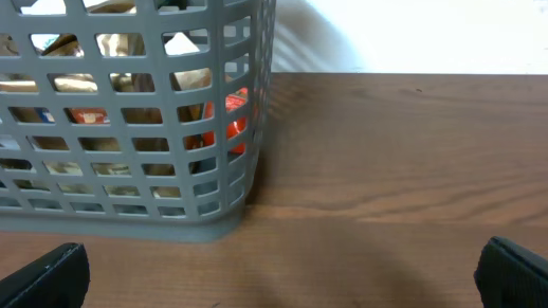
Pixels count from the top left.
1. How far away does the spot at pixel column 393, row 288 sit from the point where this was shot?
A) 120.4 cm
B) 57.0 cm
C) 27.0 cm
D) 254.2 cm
C) 27.0 cm
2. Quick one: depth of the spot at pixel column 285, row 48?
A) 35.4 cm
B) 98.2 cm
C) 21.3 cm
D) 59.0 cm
D) 59.0 cm
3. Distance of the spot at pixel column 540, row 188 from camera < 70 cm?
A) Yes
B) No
A) Yes
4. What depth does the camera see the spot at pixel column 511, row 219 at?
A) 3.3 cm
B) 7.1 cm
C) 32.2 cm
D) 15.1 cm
C) 32.2 cm
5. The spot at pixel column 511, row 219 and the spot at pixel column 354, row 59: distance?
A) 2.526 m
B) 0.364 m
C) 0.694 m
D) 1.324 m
B) 0.364 m
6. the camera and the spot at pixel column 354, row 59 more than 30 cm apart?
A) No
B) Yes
B) Yes
